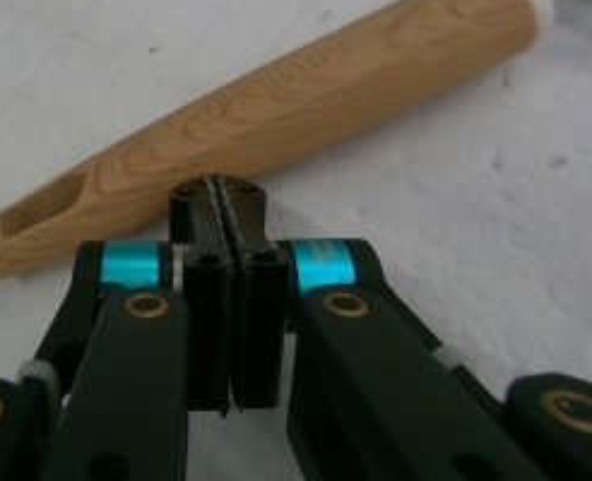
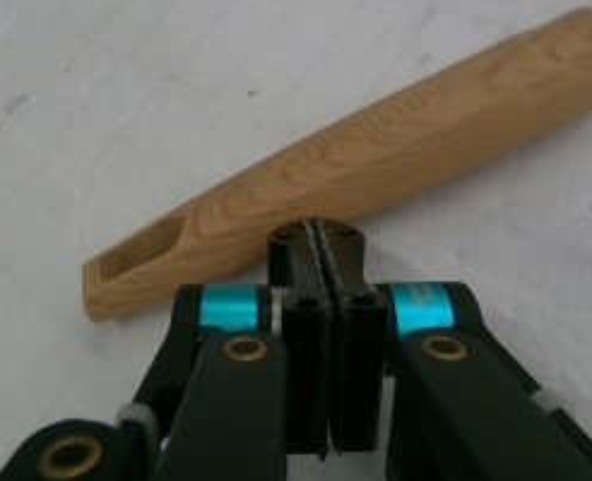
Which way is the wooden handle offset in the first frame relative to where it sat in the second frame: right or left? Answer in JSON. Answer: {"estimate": "left"}
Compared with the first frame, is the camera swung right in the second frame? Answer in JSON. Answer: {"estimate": "no"}
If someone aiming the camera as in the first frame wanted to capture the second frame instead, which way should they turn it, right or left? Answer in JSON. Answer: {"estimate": "left"}
